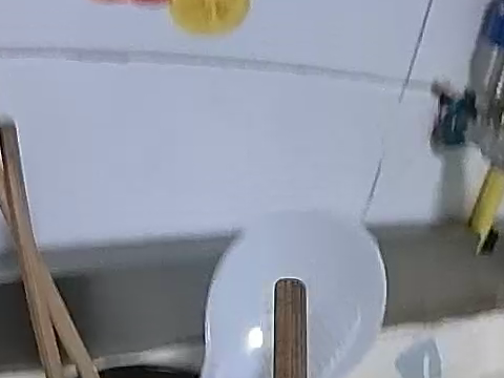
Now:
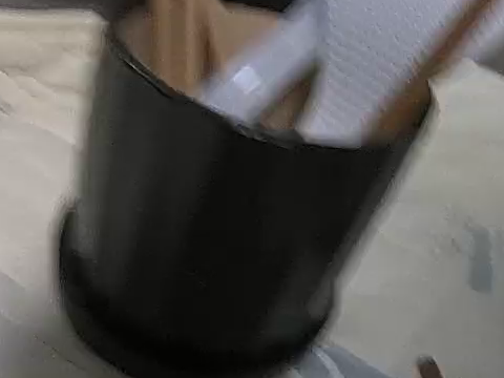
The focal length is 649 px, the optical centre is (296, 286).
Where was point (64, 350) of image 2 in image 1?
out of view
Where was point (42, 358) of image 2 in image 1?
out of view
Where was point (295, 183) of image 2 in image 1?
out of view
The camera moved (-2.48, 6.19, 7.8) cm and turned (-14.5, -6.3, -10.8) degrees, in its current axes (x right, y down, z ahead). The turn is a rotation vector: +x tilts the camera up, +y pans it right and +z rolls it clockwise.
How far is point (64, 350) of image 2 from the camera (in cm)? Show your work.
Same point in image 1: out of view, so can't triangulate
Depth ~ 21.7 cm
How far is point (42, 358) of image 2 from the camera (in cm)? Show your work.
Same point in image 1: out of view, so can't triangulate
Depth ~ 21.2 cm
